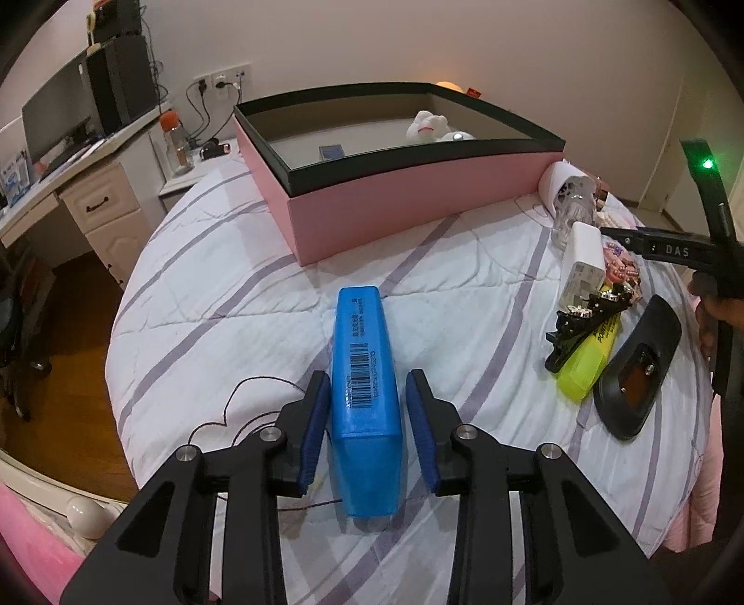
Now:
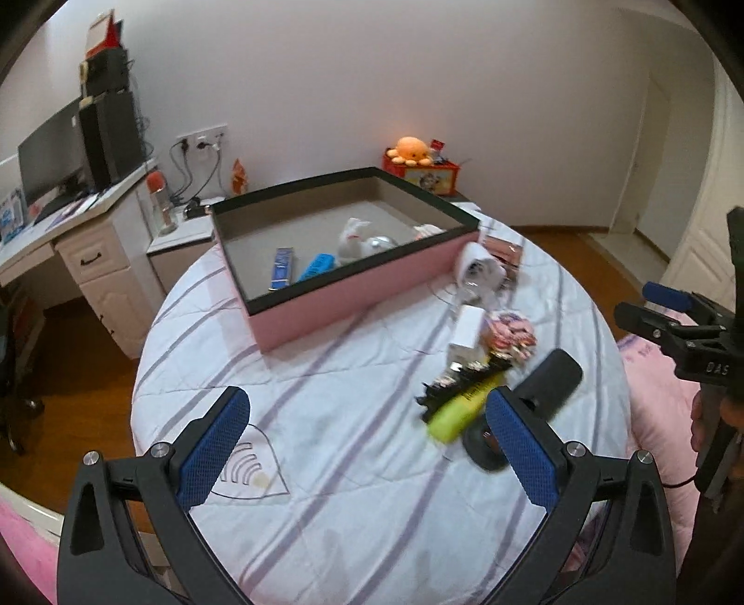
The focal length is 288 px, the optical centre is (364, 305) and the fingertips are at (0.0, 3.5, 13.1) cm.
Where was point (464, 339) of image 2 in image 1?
[591, 258]
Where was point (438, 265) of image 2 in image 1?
[524, 181]
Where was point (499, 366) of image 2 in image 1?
[624, 301]
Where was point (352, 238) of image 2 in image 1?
[425, 130]
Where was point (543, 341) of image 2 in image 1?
[641, 285]
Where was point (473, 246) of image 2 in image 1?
[563, 165]
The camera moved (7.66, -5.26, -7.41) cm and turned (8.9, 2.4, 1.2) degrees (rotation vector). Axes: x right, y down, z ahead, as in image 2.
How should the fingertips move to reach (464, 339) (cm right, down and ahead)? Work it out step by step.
Same point in image 1: (591, 258)
Lens distortion: too large to triangulate
Estimated depth ≈ 21.6 cm
Right of the camera ≈ 7.9 cm
Down from the camera ≈ 2.7 cm
Offset = (right, down, depth) - fingertips = (7.9, 2.7, 21.6) - (0.0, 3.5, 13.1) = (7.9, -0.8, 8.5) cm
Is that point where the fingertips would close? no
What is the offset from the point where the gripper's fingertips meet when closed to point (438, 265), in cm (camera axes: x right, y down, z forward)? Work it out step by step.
Same point in image 1: (524, 181)
Lens distortion: too large to triangulate
Estimated depth ≈ 30.4 cm
Right of the camera ≈ 8.1 cm
Down from the camera ≈ -4.4 cm
Offset = (right, down, depth) - fingertips = (8.1, -4.4, 30.4) - (0.0, 3.5, 13.1) = (8.1, -7.9, 17.3) cm
Is that point where the fingertips would close? no
